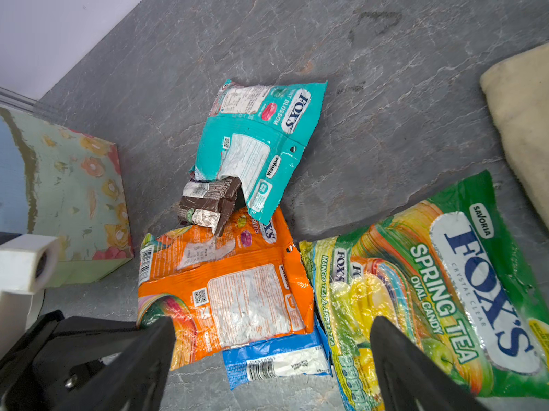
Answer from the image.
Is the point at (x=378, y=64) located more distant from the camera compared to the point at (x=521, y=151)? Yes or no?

yes

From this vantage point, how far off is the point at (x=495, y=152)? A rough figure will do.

The depth is 18 cm.

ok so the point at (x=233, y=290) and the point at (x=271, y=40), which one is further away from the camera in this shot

The point at (x=271, y=40) is more distant.

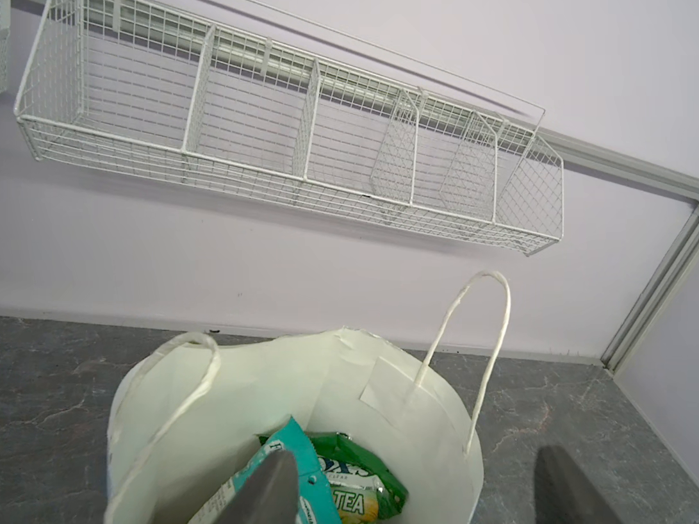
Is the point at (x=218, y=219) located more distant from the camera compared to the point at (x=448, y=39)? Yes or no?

yes

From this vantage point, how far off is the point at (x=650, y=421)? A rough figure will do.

The depth is 83 cm.

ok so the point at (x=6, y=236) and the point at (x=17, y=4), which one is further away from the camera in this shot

The point at (x=6, y=236) is more distant.

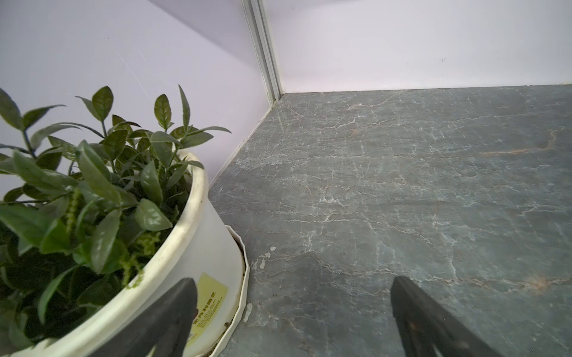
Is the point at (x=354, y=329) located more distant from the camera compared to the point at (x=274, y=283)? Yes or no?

no

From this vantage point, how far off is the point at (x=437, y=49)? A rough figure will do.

The depth is 41 cm.

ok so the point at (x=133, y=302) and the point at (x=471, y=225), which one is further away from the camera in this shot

The point at (x=471, y=225) is more distant.

